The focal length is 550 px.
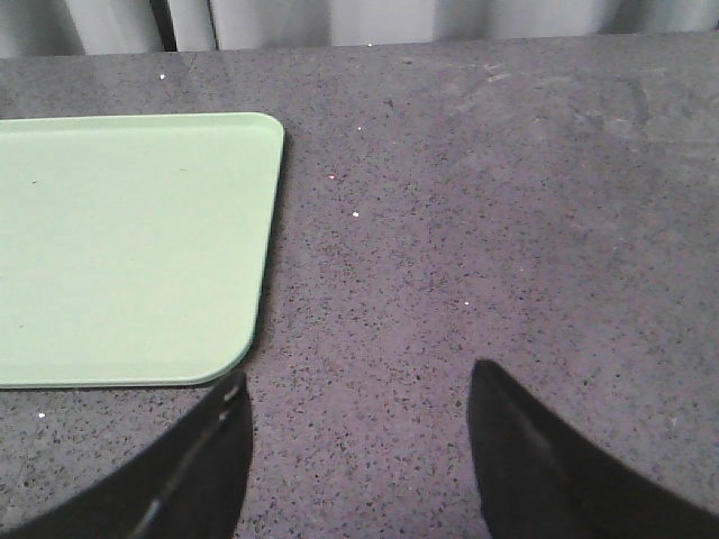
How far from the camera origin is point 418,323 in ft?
1.141

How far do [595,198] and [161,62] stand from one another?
1.472 ft

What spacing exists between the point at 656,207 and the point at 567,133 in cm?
10.2

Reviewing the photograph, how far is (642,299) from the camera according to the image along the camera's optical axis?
1.153ft

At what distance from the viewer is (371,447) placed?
0.973 ft

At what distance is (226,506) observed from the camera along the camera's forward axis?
0.303 feet

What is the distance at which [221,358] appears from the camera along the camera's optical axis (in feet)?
1.085

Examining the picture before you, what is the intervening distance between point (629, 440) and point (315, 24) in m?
0.494

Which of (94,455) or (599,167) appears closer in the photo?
(94,455)

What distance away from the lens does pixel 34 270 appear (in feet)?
1.265

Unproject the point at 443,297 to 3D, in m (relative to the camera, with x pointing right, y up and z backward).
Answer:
(0.057, -0.026, -0.361)

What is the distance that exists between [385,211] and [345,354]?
0.128 m

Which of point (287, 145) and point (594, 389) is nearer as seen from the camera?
point (594, 389)

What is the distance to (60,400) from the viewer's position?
32.4 centimetres

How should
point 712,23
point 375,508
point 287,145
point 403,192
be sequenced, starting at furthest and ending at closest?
point 712,23 → point 287,145 → point 403,192 → point 375,508

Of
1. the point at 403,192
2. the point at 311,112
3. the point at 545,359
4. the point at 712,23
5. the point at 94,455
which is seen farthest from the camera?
the point at 712,23

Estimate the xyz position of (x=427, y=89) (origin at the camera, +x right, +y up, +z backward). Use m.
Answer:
(0.068, 0.159, -0.527)

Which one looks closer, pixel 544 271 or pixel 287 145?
pixel 544 271

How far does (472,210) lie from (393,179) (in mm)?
70

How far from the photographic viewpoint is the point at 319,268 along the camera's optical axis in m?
0.382

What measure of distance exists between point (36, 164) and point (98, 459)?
282mm

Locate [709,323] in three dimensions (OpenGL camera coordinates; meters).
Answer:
(0.213, -0.041, -0.337)

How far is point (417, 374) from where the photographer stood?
324 mm
